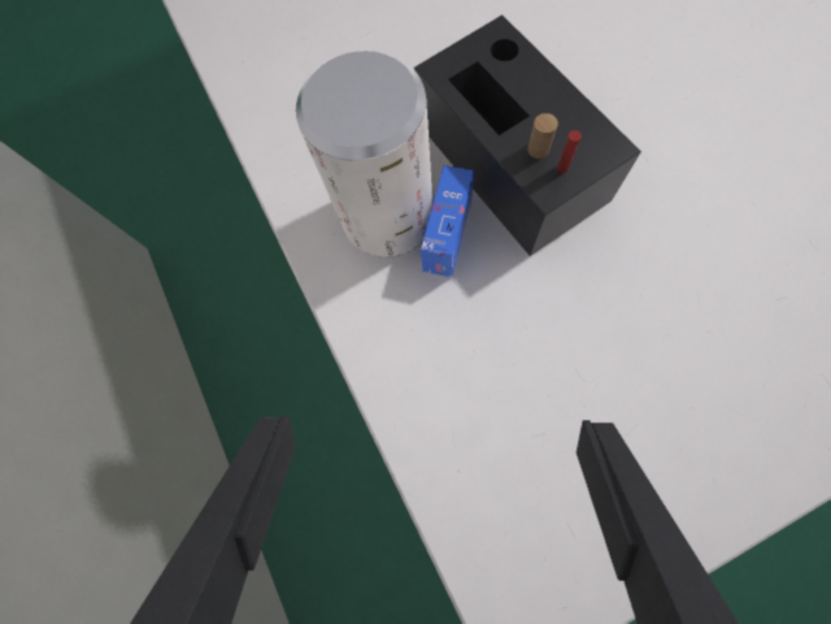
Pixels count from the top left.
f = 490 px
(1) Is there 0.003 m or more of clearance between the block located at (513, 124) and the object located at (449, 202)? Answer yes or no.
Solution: yes
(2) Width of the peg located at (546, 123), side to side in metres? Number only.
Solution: 0.013
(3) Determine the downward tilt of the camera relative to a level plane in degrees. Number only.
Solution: 72
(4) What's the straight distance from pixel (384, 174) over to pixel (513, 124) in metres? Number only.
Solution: 0.127
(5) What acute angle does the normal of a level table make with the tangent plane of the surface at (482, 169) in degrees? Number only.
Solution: 0
